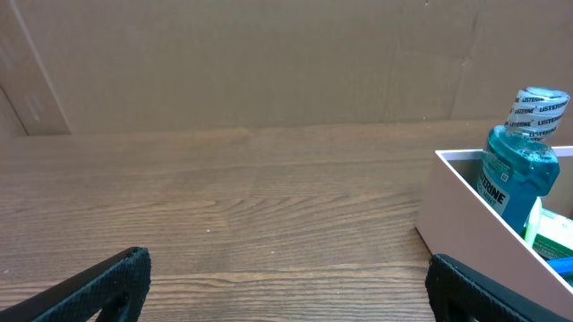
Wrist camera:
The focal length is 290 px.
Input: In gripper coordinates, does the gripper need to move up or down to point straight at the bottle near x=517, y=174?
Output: To aim directly at the bottle near x=517, y=174, the end effector must shift, in its own frame, down.
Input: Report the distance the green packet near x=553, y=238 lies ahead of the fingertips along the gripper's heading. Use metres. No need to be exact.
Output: About 0.15m, forward only.
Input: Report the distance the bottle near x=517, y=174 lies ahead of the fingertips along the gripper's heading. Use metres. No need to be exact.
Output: About 0.13m, forward only.
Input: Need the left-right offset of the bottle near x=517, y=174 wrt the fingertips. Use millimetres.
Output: I'd say 183mm to the right.
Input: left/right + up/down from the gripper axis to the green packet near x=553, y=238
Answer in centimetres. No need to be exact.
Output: The gripper should go 27cm to the right and 12cm down.
